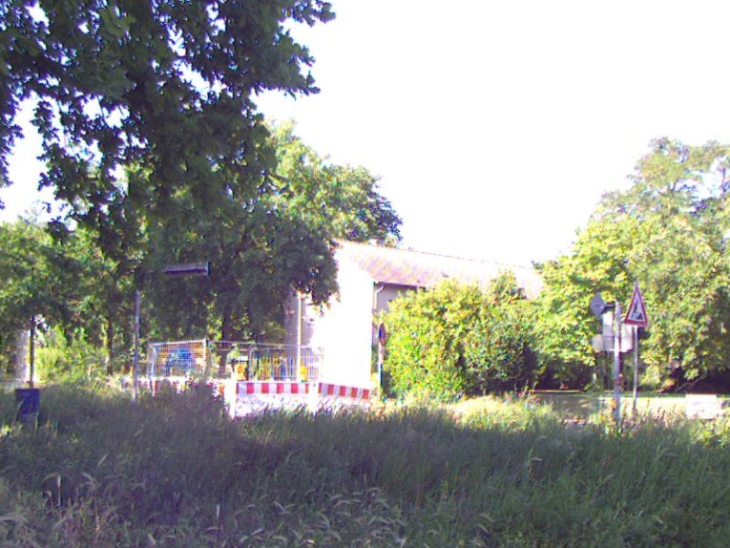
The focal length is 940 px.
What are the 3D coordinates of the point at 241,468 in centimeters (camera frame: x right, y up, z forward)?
(-115, -172, 852)

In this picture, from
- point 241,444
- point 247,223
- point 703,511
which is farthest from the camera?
point 247,223

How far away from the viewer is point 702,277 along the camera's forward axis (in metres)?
33.0

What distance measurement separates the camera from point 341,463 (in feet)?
26.8

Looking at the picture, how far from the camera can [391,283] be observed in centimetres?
6004

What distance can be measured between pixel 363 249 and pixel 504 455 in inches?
2105

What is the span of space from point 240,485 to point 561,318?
115 feet

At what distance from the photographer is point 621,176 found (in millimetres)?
57380

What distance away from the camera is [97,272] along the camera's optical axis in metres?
38.7

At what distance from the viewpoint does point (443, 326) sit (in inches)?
1904

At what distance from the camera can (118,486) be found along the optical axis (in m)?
6.29

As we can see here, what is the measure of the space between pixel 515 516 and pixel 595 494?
46.6 inches

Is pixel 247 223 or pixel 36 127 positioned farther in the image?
pixel 247 223

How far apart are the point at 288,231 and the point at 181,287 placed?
428 cm

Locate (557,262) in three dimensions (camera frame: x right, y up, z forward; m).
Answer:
(8.17, 0.41, 41.67)

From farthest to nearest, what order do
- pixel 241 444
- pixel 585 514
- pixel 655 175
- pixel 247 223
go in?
pixel 655 175 → pixel 247 223 → pixel 241 444 → pixel 585 514

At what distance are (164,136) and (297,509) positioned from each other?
2.76m

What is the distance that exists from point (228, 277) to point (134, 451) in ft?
84.2

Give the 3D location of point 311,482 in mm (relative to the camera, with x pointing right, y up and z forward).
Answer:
(-428, -1568, 7254)

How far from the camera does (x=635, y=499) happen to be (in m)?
7.49

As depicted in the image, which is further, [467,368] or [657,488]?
[467,368]

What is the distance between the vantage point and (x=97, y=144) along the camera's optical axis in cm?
758
